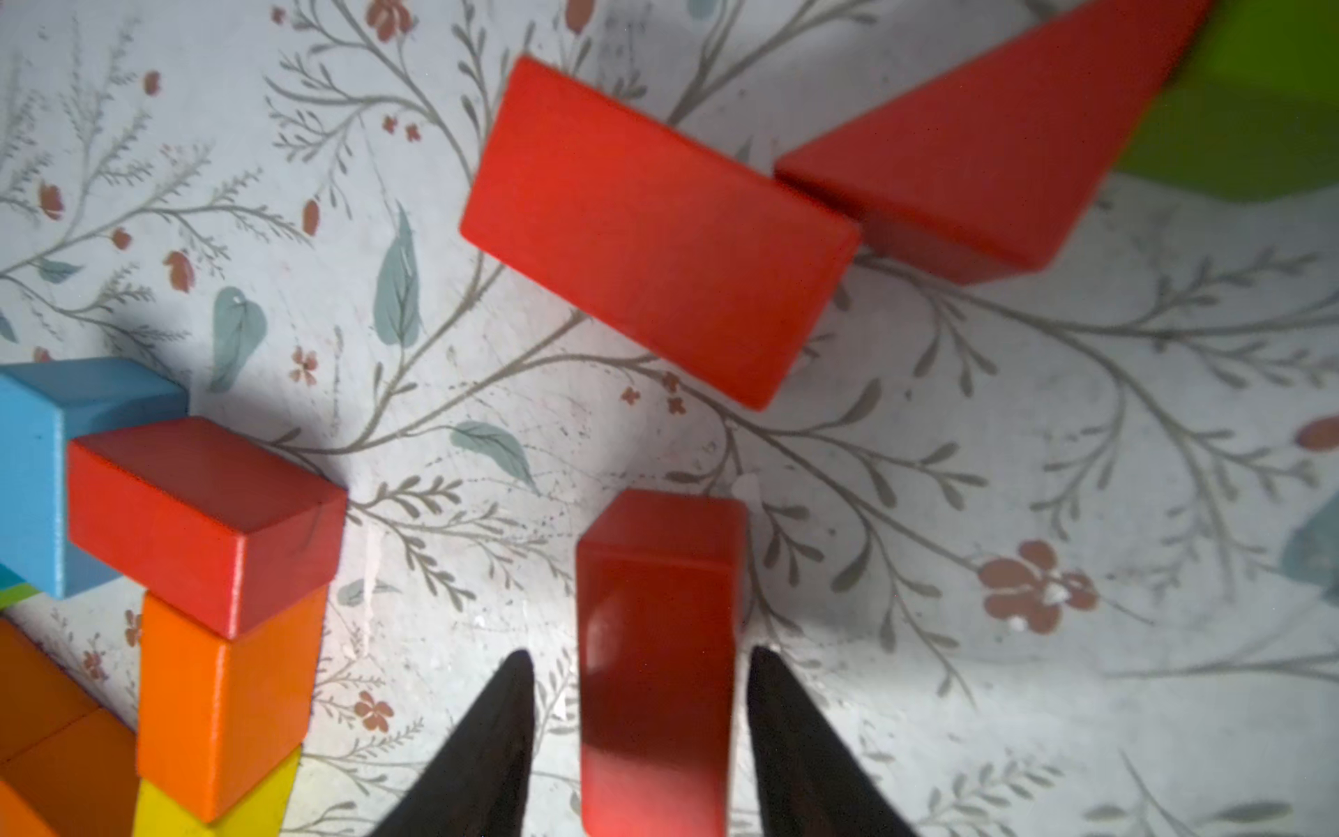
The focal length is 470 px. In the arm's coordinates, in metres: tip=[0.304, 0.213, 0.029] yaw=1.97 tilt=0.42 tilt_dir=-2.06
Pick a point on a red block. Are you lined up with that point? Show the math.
Red block: pixel (660, 652)
Spot straight below the gripper: (651, 678)
Error right in the image: about 0.005 m
Error up in the image: about 0.013 m
Image right, in the arm's axes = (cos(yaw), sin(yaw)) = (cos(1.97), sin(1.97)) = (-0.389, 0.921)
Image up, in the arm's axes = (-sin(yaw), cos(yaw)) = (-0.921, -0.389)
Move = error right * image right + error up * image up = 0.005 * (-0.389, 0.921) + 0.013 * (-0.921, -0.389) = (-0.014, 0.000) m
Goal = tip + move = (0.304, 0.213) + (-0.014, 0.000) = (0.290, 0.213) m
Length of the move = sqrt((-0.014)^2 + 0.000^2) = 0.014 m
Lined up (within 0.02 m)? 0.014 < 0.02, so yes
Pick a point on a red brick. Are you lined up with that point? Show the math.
Red brick: pixel (651, 231)
Spot straight below the gripper: (651, 678)
Error right in the image: about 0.002 m
Error up in the image: about 0.079 m
Image right, in the arm's axes = (cos(yaw), sin(yaw)) = (cos(1.97), sin(1.97)) = (-0.389, 0.921)
Image up, in the arm's axes = (-sin(yaw), cos(yaw)) = (-0.921, -0.389)
Move = error right * image right + error up * image up = 0.002 * (-0.389, 0.921) + 0.079 * (-0.921, -0.389) = (-0.074, -0.029) m
Goal = tip + move = (0.304, 0.213) + (-0.074, -0.029) = (0.230, 0.184) m
Length of the move = sqrt((-0.074)^2 + (-0.029)^2) = 0.079 m
Lined up (within 0.02 m)? 0.079 >= 0.02, so no
